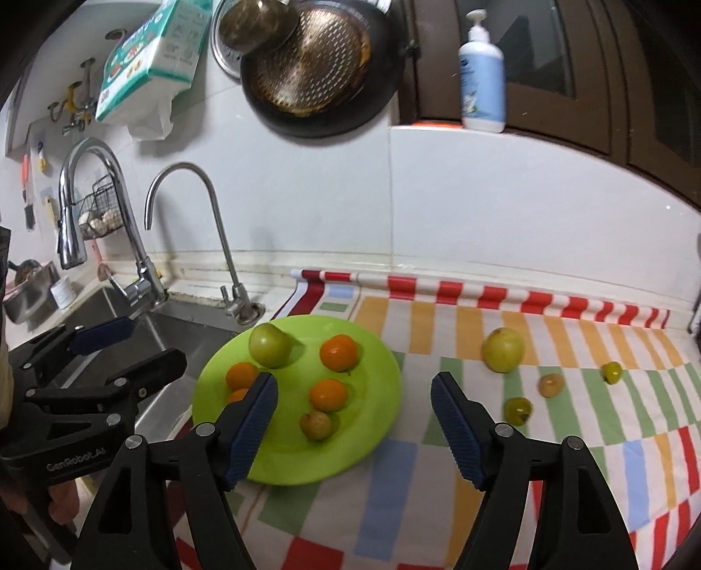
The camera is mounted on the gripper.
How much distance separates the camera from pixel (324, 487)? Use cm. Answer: 18.3 centimetres, roughly.
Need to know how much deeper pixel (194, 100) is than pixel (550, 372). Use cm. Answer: Roughly 5.7 centimetres.
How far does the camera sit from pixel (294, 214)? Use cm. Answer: The depth is 40.1 centimetres.
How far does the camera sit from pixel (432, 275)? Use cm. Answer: Roughly 37.7 centimetres.
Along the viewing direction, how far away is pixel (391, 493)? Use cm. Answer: About 17.6 centimetres from the camera.
